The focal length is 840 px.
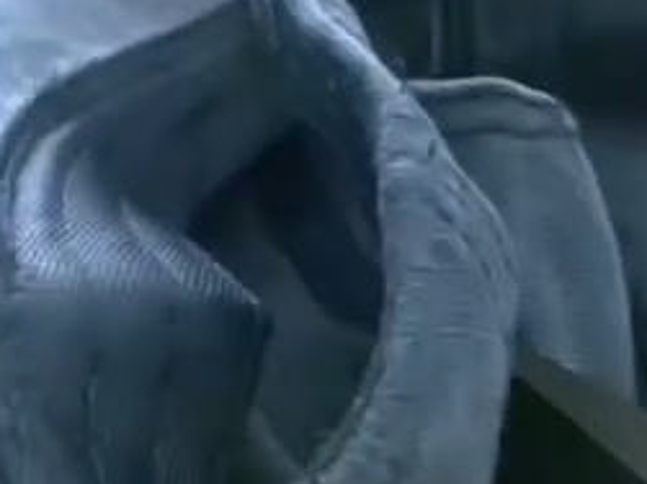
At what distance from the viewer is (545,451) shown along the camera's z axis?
8.9cm

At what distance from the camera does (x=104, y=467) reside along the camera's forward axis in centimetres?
7.3

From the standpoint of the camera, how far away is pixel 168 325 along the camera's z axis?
0.086 meters

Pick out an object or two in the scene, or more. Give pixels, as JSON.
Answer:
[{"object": "hat", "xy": [470, 155]}]

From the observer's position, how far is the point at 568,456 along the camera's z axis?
0.277 ft

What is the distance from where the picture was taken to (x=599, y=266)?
0.371ft

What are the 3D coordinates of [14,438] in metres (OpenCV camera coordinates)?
(-0.027, 0.017, 0.071)

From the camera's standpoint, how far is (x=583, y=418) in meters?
0.084

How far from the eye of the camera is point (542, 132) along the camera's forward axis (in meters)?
0.115

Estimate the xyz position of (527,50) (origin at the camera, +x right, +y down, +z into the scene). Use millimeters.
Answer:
(32, -30, 134)

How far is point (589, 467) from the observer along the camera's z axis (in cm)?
8.1
